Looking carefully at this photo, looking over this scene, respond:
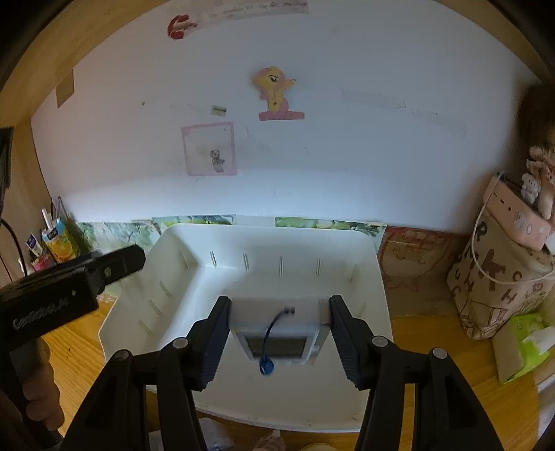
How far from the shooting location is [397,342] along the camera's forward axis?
9.37 inches

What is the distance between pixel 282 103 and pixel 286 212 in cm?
14.0

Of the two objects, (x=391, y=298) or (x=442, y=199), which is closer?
(x=442, y=199)

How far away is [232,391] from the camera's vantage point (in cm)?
20.3

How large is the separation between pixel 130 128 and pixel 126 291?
22.7 centimetres

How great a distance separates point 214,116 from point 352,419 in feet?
1.248

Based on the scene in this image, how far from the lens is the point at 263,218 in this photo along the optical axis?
292 mm

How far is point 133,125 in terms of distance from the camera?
8.38 inches

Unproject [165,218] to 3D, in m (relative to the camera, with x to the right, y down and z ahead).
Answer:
(-0.189, -0.043, 0.314)

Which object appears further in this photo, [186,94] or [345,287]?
[345,287]

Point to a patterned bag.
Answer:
(500, 278)

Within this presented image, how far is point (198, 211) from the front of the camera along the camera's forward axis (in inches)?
11.69

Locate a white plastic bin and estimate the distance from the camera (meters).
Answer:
[375, 278], 0.225 meters

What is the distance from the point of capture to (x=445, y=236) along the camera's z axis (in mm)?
266

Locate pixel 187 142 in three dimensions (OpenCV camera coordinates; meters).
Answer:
(-0.118, -0.130, 0.231)

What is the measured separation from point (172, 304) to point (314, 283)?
0.738 feet

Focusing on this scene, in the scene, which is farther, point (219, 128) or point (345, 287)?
point (345, 287)

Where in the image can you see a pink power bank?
(520, 215)

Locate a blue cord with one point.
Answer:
[266,366]

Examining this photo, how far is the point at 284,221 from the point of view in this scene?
0.290 meters

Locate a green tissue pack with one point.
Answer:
(524,343)

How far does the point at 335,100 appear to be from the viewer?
7.25 inches
